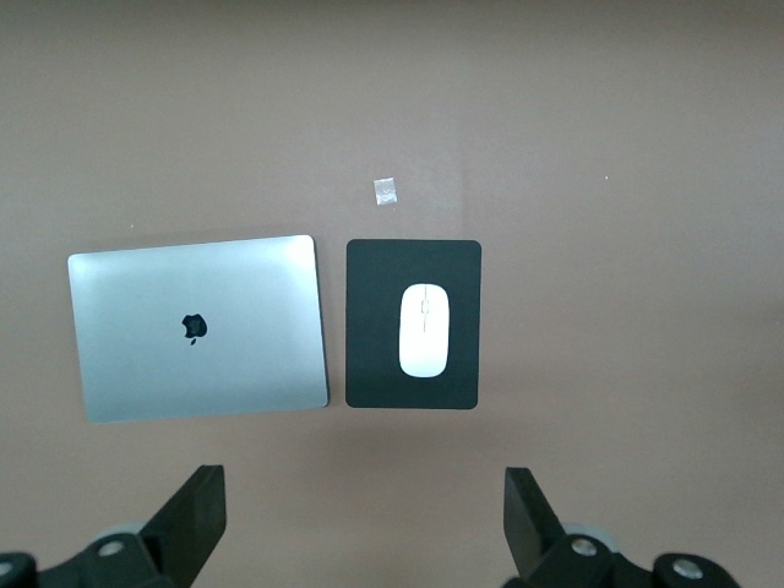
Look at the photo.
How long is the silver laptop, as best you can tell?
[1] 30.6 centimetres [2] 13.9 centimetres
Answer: 1
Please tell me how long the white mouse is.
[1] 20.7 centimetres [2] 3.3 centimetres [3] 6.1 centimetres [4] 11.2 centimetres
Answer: 4
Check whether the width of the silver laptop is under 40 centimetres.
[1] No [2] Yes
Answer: 2
